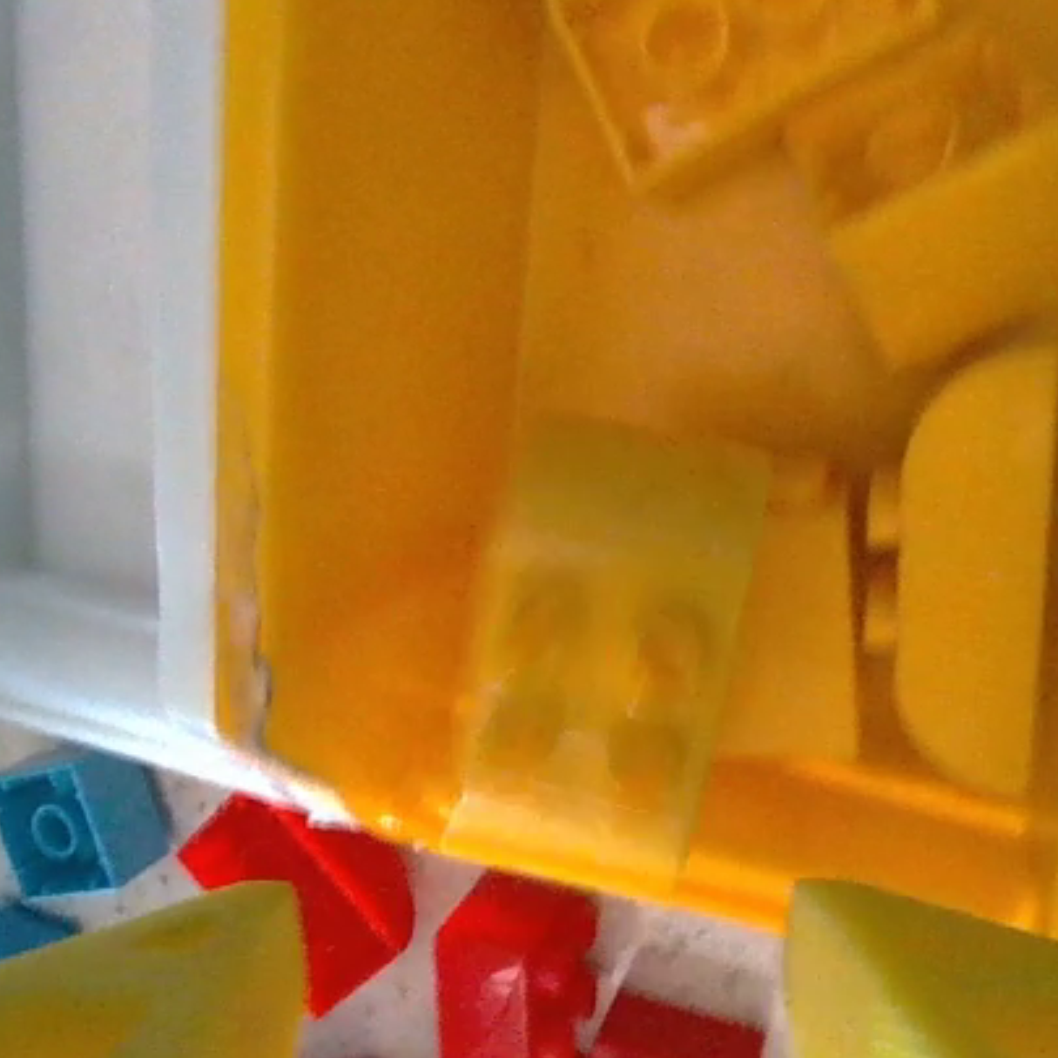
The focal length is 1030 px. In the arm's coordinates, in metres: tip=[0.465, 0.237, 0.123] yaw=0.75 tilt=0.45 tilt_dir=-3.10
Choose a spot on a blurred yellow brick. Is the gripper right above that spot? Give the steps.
Blurred yellow brick: at (599, 662)
Where the gripper would land: (670, 741)
Gap right in the picture ≈ -0.009 m
Gap up in the picture ≈ 0.011 m
Picture right, in the arm's axes = (cos(yaw), sin(yaw)) = (cos(0.75), sin(0.75)) = (0.732, 0.682)
Picture up, in the arm's axes = (-sin(yaw), cos(yaw)) = (-0.682, 0.732)
Move = gap right × picture right + gap up × picture up = -0.009 × (0.732, 0.682) + 0.011 × (-0.682, 0.732) = (-0.014, 0.002) m
Target = tip + move = (0.465, 0.237) + (-0.014, 0.002) = (0.451, 0.239) m
Distance to move = √((-0.014)² + 0.002²) = 0.014 m
Lined up (within 0.02 m)? 0.014 < 0.02, so yes
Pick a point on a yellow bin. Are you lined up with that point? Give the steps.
Yellow bin: at (367, 359)
Where the gripper would land: (670, 741)
Gap right in the picture ≈ -0.042 m
Gap up in the picture ≈ 0.053 m
Picture right, in the arm's axes = (cos(yaw), sin(yaw)) = (cos(0.75), sin(0.75)) = (0.732, 0.682)
Picture up, in the arm's axes = (-sin(yaw), cos(yaw)) = (-0.682, 0.732)
Move = gap right × picture right + gap up × picture up = -0.042 × (0.732, 0.682) + 0.053 × (-0.682, 0.732) = (-0.067, 0.010) m
Target = tip + move = (0.465, 0.237) + (-0.067, 0.010) = (0.398, 0.247) m
Distance to move = √((-0.067)² + 0.010²) = 0.068 m
Lined up (within 0.02 m)? 0.068 ≥ 0.02, so no
